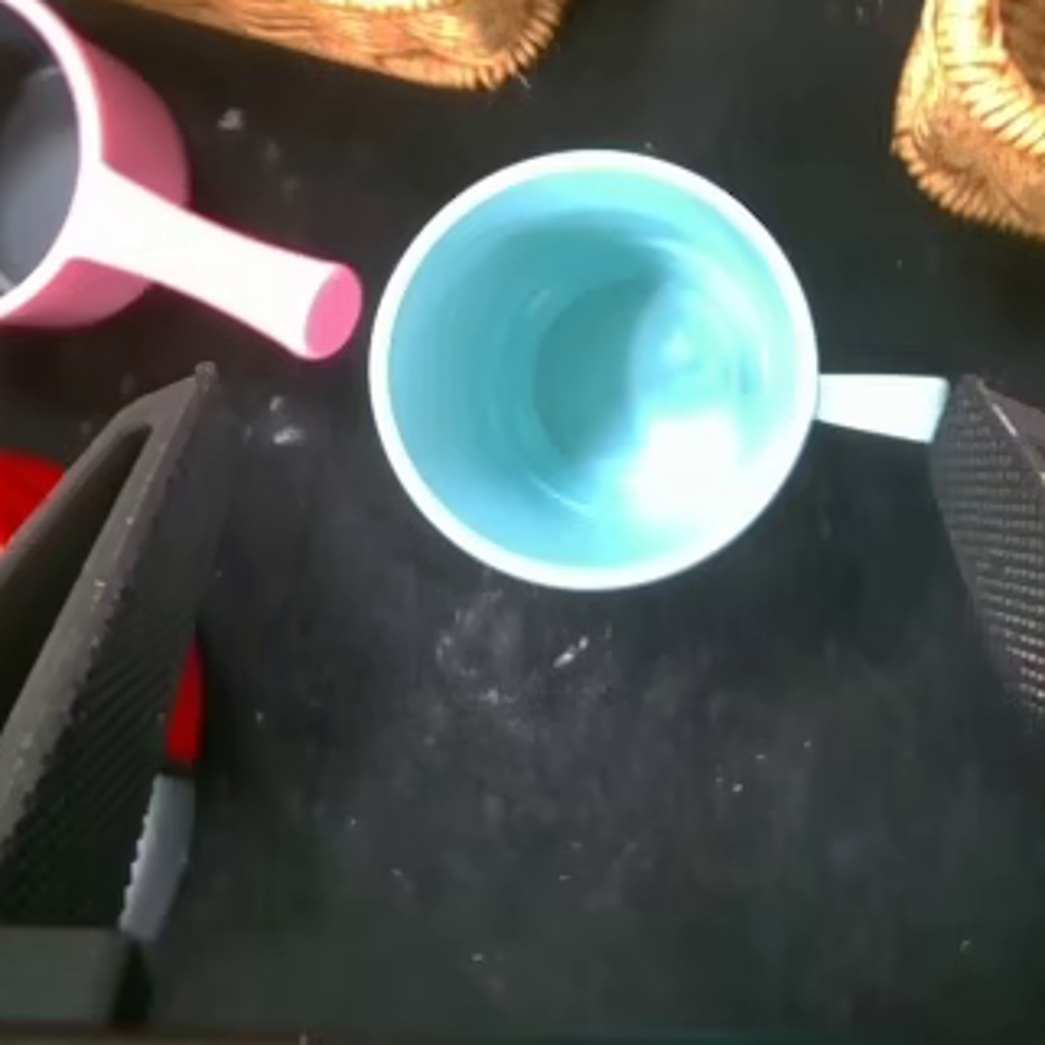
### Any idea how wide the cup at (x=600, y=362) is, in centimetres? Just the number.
7.9

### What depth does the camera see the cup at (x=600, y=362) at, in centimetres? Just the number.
27.9

